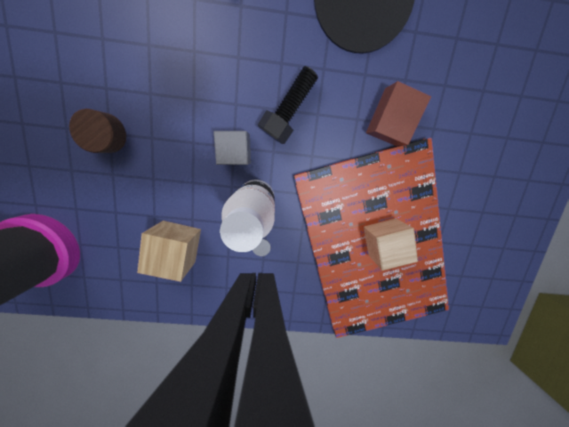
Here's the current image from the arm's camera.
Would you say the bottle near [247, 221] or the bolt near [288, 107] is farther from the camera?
bolt
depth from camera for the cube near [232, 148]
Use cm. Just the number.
23.8
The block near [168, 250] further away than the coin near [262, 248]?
No
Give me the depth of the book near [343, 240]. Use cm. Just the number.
29.4
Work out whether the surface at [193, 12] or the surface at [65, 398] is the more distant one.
surface at [65, 398]
